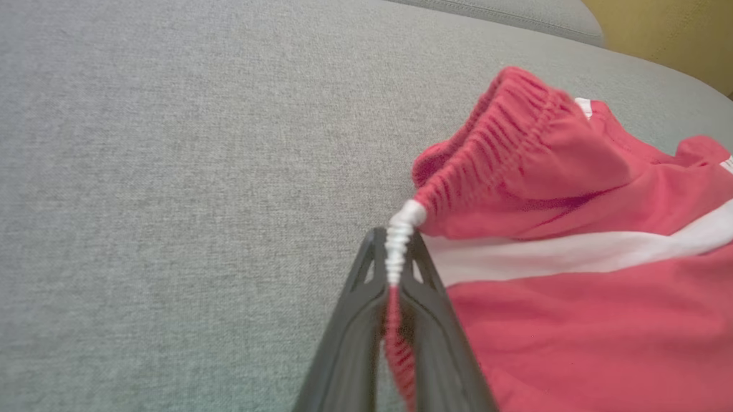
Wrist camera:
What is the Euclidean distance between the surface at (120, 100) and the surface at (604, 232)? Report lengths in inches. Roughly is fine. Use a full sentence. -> The direct distance between the surface at (120, 100) and the surface at (604, 232) works out to 9 inches.
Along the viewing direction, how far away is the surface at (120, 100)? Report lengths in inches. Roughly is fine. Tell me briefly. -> The surface at (120, 100) sits 7 inches from the camera.
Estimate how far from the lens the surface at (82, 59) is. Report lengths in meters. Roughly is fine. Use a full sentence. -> The surface at (82, 59) appears at a camera distance of 0.18 meters.
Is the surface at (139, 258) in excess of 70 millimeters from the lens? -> Yes.
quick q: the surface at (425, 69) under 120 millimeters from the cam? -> No.
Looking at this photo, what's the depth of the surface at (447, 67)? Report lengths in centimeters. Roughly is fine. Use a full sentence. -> From the lens, the surface at (447, 67) is about 25 centimeters away.
